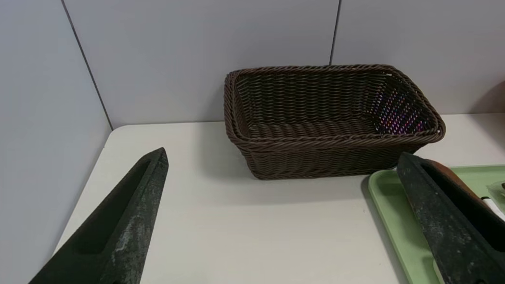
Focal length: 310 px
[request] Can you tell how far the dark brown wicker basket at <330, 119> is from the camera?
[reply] About 58.0 cm
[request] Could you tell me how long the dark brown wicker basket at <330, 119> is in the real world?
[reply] About 30.0 cm
